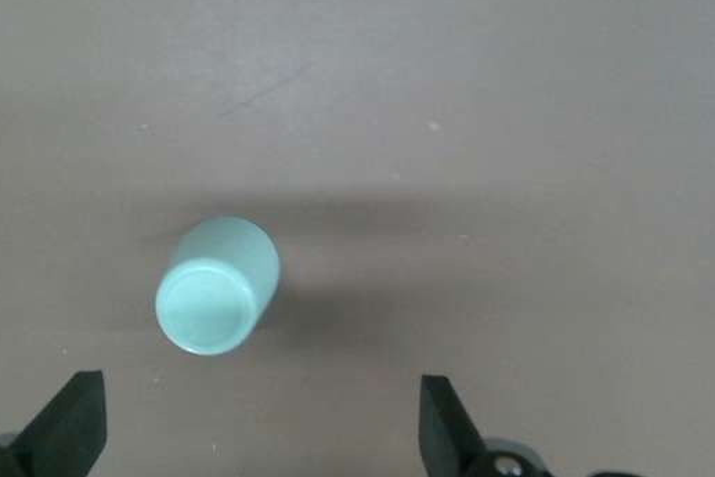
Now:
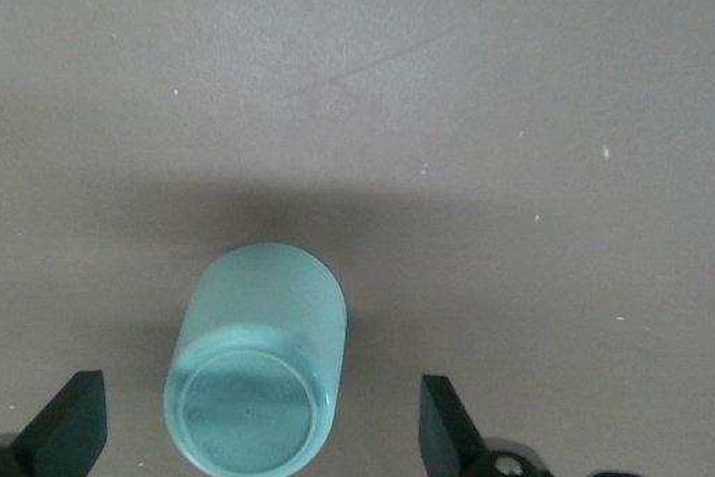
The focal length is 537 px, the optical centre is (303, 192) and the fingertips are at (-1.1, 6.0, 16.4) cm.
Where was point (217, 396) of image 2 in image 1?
[186, 303]
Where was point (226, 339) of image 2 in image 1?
[190, 268]
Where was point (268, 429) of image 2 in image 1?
[219, 317]
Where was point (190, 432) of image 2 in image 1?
[172, 325]
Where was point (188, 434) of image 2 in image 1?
[172, 327]
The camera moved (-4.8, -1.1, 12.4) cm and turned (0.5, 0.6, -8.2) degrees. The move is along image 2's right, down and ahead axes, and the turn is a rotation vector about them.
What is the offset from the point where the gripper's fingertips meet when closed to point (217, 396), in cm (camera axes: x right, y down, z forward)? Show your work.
In image 1: (186, 303)
Lens distortion: small
With the camera's turn undone = (186, 303) rotated by (-0.5, -0.6, 8.2) degrees = (165, 290)
Parallax in y = 290 - 396 = -106 px
Pixels from centre = 290 - 192 = 98 px
Depth = (focal length * move down - pixels from centre * move ahead) / parallax = (537 * (-1.1) - 98 * 12.4) / (-106) = (-590.7 - 1215.2) / (-106) = -1805.9 / (-106) = 17.0 cm
Right of the camera = (x - centre x) * depth / focal length = (217 - 303) * 17.0 / 537 = -2.7 cm
Down from the camera = (y - centre y) * depth / focal length = (396 - 192) * 17.0 / 537 = 6.5 cm
From the fingertips = (right, down, depth) - fingertips = (-2.7, 6.5, 17.0) - (-1.1, 6.0, 16.4) = (-1.6, 0.5, 0.6) cm
Between the fingers? maybe
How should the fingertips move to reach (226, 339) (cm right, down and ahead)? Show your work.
In image 1: (190, 268)
Lens distortion: small
With the camera's turn undone = (190, 268) rotated by (-0.5, -0.6, 8.2) degrees = (174, 256)
Parallax in y = 256 - 339 = -83 px
Pixels from centre = 256 - 192 = 64 px
Depth = (focal length * move down - pixels from centre * move ahead) / parallax = (537 * (-1.1) - 64 * 12.4) / (-83) = (-590.7 - 793.6) / (-83) = -1384.3 / (-83) = 16.7 cm
Right of the camera = (x - centre x) * depth / focal length = (226 - 303) * 16.7 / 537 = -2.4 cm
Down from the camera = (y - centre y) * depth / focal length = (339 - 192) * 16.7 / 537 = 4.6 cm
From the fingertips = (right, down, depth) - fingertips = (-2.4, 4.6, 16.7) - (-1.1, 6.0, 16.4) = (-1.3, -1.4, 0.3) cm
Between the fingers? maybe
